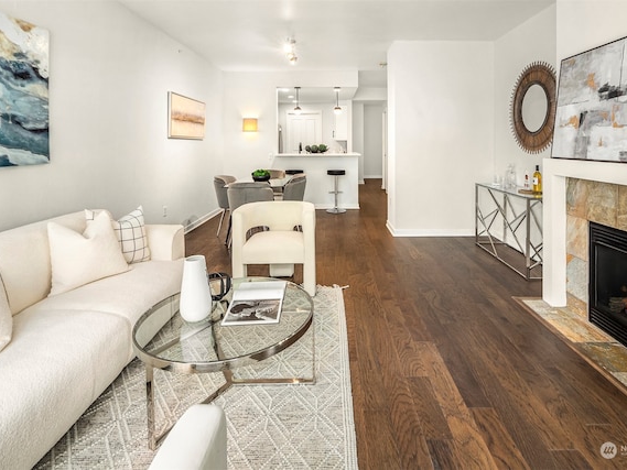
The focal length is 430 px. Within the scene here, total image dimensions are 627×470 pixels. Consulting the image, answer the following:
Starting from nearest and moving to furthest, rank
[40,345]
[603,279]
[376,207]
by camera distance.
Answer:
1. [40,345]
2. [603,279]
3. [376,207]

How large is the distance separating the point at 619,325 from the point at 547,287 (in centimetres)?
74

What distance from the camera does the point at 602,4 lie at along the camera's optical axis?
256cm

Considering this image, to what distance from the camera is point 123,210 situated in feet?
14.3

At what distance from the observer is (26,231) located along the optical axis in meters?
2.47

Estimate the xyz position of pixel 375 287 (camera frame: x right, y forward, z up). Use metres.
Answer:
(0.54, 3.76, -0.46)

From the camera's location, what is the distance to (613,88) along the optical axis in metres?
2.42

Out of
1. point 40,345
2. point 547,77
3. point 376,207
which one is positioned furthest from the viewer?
point 376,207

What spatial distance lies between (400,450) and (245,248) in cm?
209

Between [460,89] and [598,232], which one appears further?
[460,89]

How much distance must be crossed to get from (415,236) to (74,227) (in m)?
4.22

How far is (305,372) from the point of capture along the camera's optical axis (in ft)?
7.73

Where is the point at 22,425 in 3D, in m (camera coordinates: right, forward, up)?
(-0.95, 1.46, -0.62)

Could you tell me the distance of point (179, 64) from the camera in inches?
226

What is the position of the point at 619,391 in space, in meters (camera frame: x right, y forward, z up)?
(1.48, 2.04, -0.76)

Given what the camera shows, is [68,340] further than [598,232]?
No

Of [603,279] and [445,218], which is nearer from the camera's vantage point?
[603,279]

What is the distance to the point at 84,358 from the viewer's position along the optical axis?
1823mm

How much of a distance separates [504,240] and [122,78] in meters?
4.62

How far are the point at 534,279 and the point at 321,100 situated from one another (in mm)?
8918

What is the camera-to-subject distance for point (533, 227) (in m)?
4.61

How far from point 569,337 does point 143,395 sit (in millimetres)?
2485

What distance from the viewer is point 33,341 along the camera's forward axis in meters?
1.83
